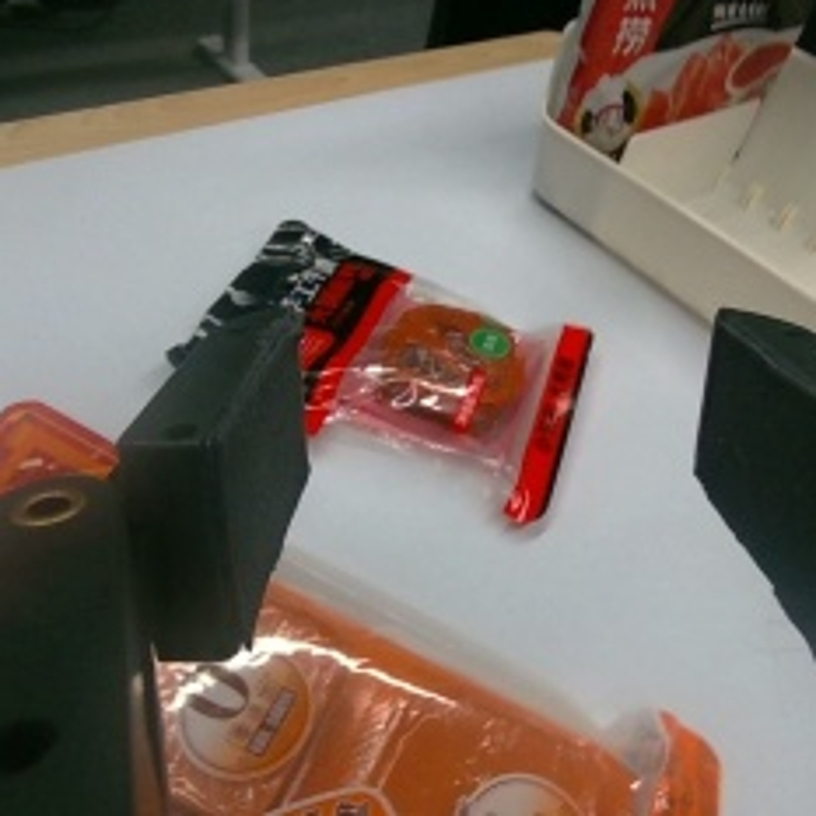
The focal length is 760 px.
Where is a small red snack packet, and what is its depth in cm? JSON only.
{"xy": [460, 386], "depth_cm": 29.5}
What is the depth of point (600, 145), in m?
0.402
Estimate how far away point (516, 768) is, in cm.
20.0
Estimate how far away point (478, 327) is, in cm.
32.0
